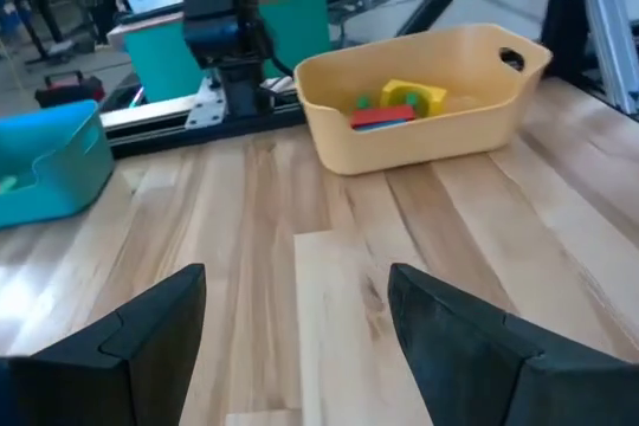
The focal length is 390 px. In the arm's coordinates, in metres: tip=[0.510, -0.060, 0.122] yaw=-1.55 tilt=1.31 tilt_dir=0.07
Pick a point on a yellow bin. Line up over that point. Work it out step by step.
Yellow bin: pixel (449, 59)
Spot straight below the gripper: below the image
Error right in the image ≈ 0.180 m
Error up in the image ≈ 0.355 m
Image right, in the arm's axes = (cos(yaw), sin(yaw)) = (cos(-1.55), sin(-1.55)) = (0.021, -1.000)
Image up, in the arm's axes = (-sin(yaw), cos(yaw)) = (1.000, 0.021)
Move = error right · image right + error up · image up = 0.180 · (0.021, -1.000) + 0.355 · (1.000, 0.021) = (0.359, -0.173) m
New position = tip + move = (0.510, -0.060) + (0.359, -0.173) = (0.869, -0.233) m
Length of the move = √(0.359² + (-0.173)²) = 0.399 m
Lined up already (within 0.02 m)? 0.399 ≥ 0.02, so no
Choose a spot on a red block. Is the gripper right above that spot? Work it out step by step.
Red block: pixel (375, 116)
Spot straight below the gripper: below the image
Error right in the image ≈ 0.086 m
Error up in the image ≈ 0.296 m
Image right, in the arm's axes = (cos(yaw), sin(yaw)) = (cos(-1.55), sin(-1.55)) = (0.021, -1.000)
Image up, in the arm's axes = (-sin(yaw), cos(yaw)) = (1.000, 0.021)
Move = error right · image right + error up · image up = 0.086 · (0.021, -1.000) + 0.296 · (1.000, 0.021) = (0.298, -0.080) m
New position = tip + move = (0.510, -0.060) + (0.298, -0.080) = (0.808, -0.140) m
Length of the move = √(0.298² + (-0.080)²) = 0.309 m
Lined up (within 0.02 m)? 0.309 ≥ 0.02, so no
